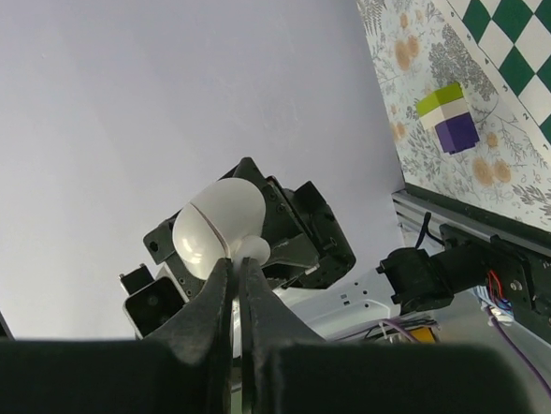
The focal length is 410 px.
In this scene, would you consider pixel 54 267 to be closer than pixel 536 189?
No

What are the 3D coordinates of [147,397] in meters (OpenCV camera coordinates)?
(-0.010, 0.015, 0.030)

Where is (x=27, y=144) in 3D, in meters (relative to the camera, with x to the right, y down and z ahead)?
(-0.508, -0.128, 0.785)

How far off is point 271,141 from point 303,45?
0.199 m

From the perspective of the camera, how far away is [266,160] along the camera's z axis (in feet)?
2.807

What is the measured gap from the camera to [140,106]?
798 millimetres

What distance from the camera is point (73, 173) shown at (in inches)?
31.86

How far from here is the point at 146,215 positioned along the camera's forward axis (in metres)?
0.848

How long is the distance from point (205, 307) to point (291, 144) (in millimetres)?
779

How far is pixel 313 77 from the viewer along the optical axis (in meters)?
0.832

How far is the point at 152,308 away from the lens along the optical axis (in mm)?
301

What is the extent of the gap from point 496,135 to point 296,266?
358 millimetres

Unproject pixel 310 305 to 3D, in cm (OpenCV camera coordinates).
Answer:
(4.7, 13.7, 56.4)

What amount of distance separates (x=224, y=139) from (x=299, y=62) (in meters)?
0.214

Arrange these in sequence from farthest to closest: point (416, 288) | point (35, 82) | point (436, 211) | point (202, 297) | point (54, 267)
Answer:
point (54, 267) > point (35, 82) > point (436, 211) > point (416, 288) > point (202, 297)

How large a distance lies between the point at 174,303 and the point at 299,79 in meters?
0.632

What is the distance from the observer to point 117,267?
86.4 centimetres

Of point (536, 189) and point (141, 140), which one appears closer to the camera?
point (536, 189)

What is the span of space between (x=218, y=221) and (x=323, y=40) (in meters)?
0.738

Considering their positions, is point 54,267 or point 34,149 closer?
point 34,149

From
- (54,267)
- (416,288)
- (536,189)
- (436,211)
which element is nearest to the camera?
(536,189)

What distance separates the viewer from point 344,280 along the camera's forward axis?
2.604 ft

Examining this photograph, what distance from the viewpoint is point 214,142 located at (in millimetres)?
834
